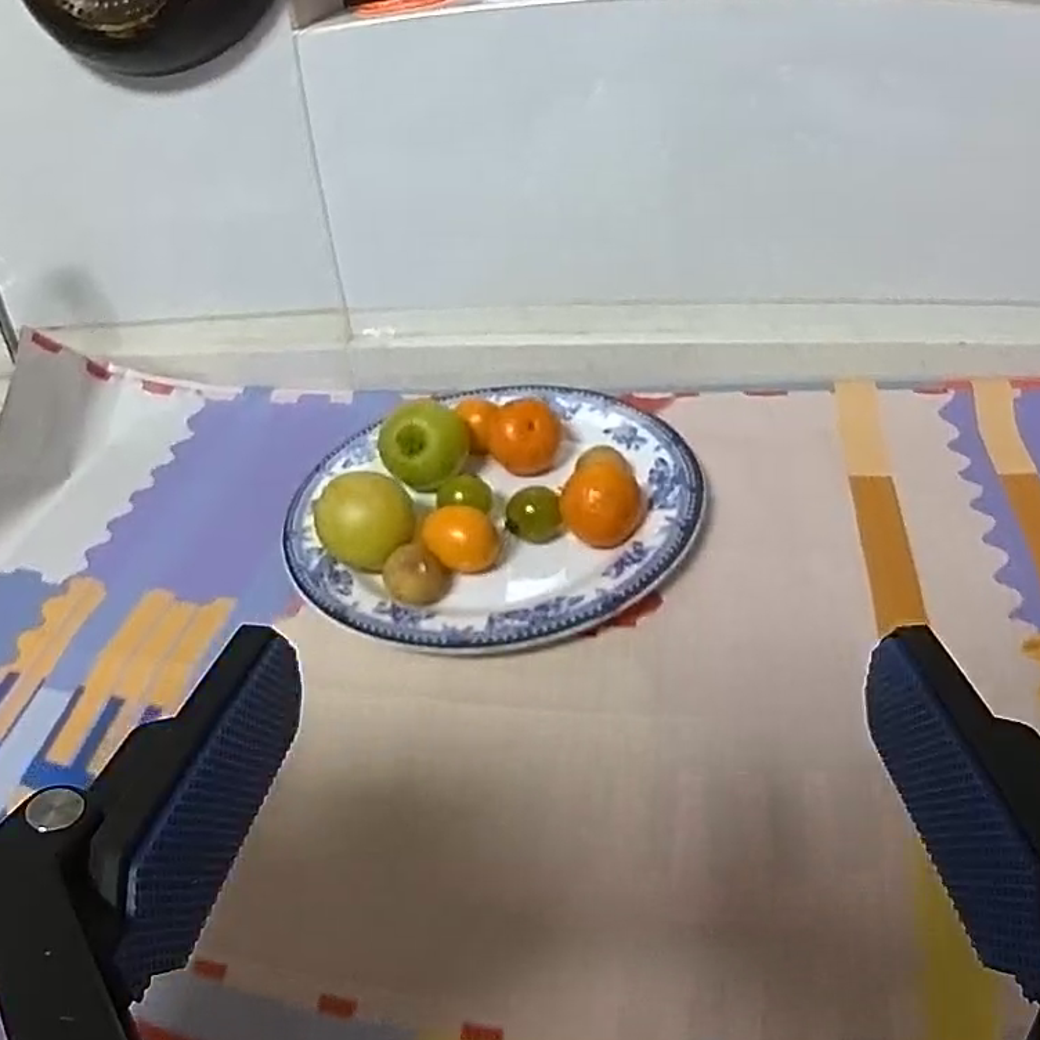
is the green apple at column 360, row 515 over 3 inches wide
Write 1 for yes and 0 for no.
0
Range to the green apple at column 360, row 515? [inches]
15.4 inches.
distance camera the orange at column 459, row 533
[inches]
15.6 inches.
